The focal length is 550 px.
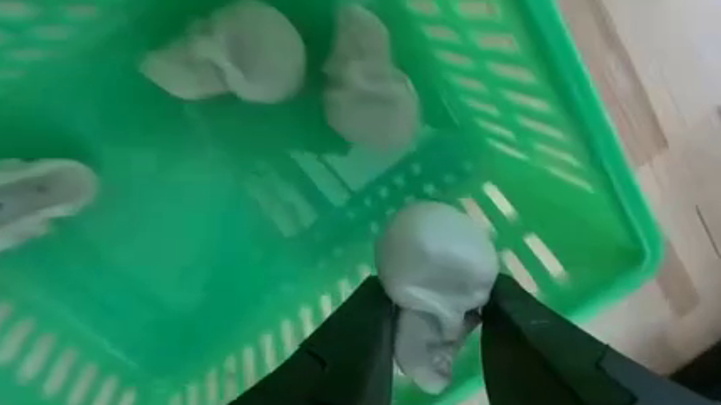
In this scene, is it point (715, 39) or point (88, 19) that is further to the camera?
point (715, 39)

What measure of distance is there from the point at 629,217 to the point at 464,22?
49 mm

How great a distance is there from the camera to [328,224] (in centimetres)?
15.3

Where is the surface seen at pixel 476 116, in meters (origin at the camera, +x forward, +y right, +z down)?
(0.136, 0.029, -0.021)

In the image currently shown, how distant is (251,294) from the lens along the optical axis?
16.0 centimetres

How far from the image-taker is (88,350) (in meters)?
0.156

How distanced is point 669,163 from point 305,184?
0.111m

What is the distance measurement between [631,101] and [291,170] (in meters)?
0.098

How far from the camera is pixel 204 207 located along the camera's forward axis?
0.147m

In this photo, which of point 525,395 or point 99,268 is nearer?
point 525,395

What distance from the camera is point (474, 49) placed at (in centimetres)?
11.0

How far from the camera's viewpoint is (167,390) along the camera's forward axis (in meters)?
0.166

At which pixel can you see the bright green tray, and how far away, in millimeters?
(163, 184), 142 millimeters

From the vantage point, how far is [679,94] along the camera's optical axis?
153 mm

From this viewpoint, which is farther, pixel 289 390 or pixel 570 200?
pixel 570 200

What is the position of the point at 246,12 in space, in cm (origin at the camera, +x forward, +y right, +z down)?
(11.7, -2.4, -4.0)

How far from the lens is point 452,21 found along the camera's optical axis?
0.364 feet

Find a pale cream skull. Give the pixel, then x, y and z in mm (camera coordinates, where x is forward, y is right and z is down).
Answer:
[434, 268], at (97, 13, 12)
